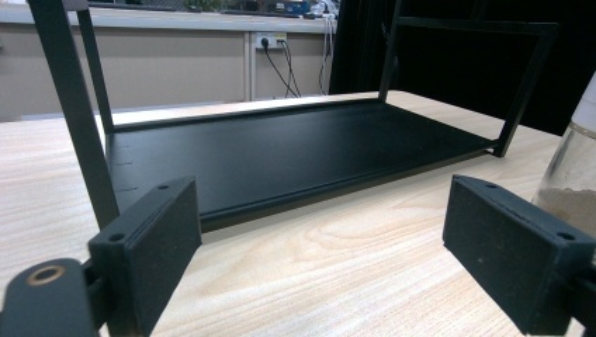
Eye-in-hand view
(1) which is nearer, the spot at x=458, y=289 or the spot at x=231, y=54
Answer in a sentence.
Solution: Of the spot at x=458, y=289 and the spot at x=231, y=54, the camera is closer to the spot at x=458, y=289.
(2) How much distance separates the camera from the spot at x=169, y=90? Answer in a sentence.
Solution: The spot at x=169, y=90 appears at a camera distance of 1.066 m.
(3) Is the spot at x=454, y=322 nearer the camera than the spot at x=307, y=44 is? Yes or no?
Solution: Yes
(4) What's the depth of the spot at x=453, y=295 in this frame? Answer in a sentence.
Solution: The spot at x=453, y=295 is at a depth of 0.125 m.
